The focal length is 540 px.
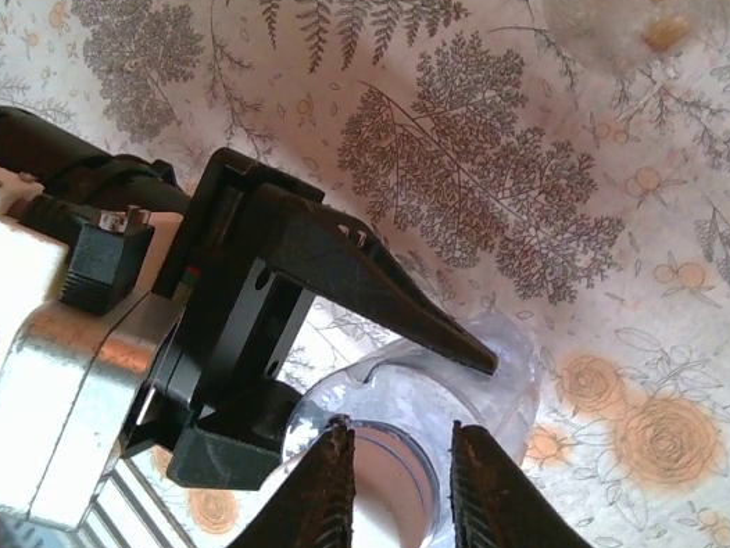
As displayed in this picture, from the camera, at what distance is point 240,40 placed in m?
0.317

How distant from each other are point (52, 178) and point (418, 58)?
180 mm

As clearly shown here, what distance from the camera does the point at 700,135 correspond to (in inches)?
9.00

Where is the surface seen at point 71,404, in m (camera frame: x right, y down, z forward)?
(-0.053, 0.023, 0.099)

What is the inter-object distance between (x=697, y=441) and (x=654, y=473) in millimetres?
24

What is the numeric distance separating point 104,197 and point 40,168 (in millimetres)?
22

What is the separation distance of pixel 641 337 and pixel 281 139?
216 millimetres

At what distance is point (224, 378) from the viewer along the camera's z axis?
0.174 meters

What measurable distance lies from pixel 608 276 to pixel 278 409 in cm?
16.1

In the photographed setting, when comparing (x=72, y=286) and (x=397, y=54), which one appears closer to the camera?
(x=72, y=286)

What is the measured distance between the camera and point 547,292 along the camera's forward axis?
25.8 centimetres

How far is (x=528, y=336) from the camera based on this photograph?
0.262 metres

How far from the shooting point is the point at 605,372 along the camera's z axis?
249 millimetres

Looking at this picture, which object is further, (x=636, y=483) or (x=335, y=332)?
(x=335, y=332)

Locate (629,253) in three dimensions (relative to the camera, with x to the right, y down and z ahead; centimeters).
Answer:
(12.2, -1.0, 24.3)

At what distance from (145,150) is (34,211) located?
26.2 cm

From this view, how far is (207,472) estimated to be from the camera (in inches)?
6.41

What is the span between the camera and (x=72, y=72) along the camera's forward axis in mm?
369

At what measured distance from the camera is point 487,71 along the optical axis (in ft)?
0.862

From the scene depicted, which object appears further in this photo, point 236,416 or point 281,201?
point 236,416

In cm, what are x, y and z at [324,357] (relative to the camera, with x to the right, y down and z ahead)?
(-2.3, 4.7, 30.7)

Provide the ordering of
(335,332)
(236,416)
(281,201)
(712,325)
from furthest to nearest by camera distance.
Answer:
(335,332), (712,325), (236,416), (281,201)

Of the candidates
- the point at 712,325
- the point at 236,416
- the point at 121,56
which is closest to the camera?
the point at 236,416
